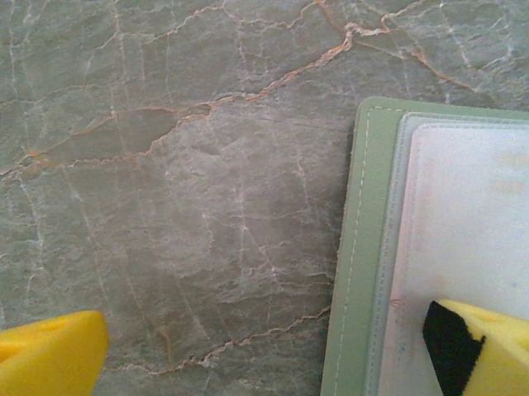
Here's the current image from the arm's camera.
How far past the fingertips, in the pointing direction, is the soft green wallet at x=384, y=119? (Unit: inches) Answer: approximately 1.5 inches
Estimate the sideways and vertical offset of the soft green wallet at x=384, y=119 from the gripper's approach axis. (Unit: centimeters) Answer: 3.9 centimeters right, 5.0 centimeters up
